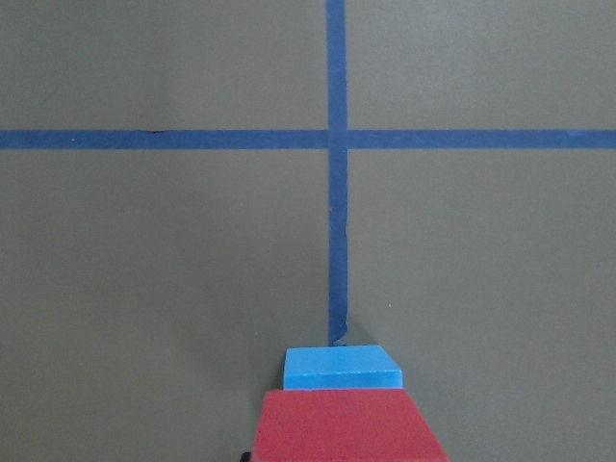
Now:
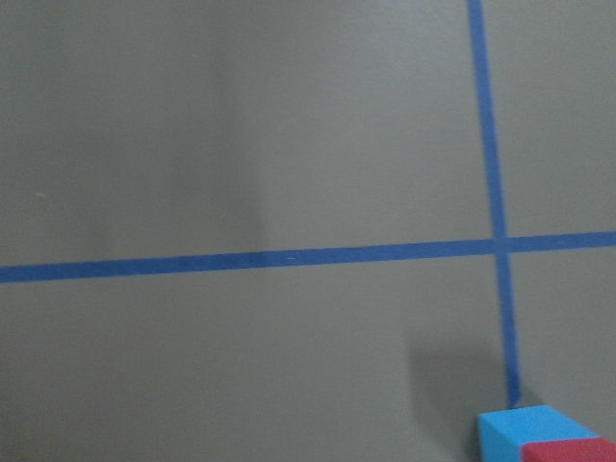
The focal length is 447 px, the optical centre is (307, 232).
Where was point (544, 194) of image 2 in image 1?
[288, 75]
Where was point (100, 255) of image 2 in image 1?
out of view
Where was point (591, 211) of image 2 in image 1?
[350, 102]
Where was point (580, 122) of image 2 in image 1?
out of view
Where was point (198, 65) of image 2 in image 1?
out of view
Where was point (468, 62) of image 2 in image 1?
out of view
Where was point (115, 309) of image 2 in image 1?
out of view
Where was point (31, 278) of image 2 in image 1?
out of view
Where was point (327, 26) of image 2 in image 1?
out of view
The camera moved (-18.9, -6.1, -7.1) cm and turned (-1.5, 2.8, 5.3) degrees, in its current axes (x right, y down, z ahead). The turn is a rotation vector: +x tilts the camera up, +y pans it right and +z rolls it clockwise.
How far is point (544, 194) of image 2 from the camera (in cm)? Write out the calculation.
Match in image 1: (288, 75)
Lens distortion: small
With the camera's turn undone = (288, 75) rotated by (1.5, -2.8, -5.3) degrees = (251, 65)
Shift in x = 251 - 544 = -293 px
Pixels from centre = 251 - 307 = -56 px
Depth = (focal length * move right - pixels from centre * move ahead) / shift = (447 * (-18.9) - (-56) * (-7.1)) / (-293) = (-8448.3 - 397.6) / (-293) = -8845.9 / (-293) = 30.2 cm
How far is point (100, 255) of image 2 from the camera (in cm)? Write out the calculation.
Match in image 1: out of view, so can't triangulate
Estimated depth: about 28.3 cm
